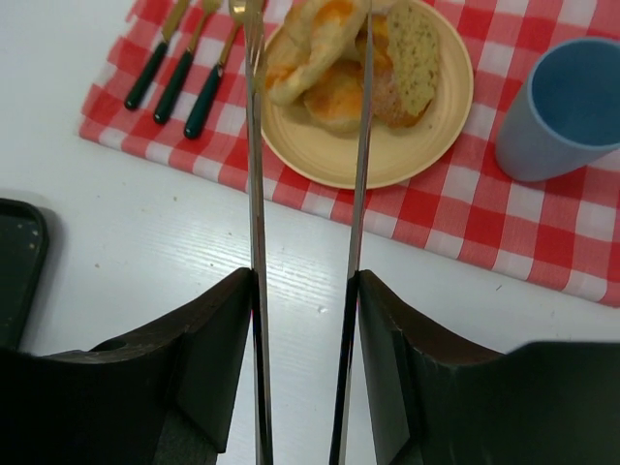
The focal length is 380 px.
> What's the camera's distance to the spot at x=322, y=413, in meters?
0.320 m
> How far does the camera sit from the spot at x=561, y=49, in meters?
0.250 m
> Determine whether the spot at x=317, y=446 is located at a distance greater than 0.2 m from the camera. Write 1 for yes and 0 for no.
1
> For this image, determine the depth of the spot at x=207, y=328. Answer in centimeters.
9.3 cm
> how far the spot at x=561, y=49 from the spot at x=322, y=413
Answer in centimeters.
32.5 cm
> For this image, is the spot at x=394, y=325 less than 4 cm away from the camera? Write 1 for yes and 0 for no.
0
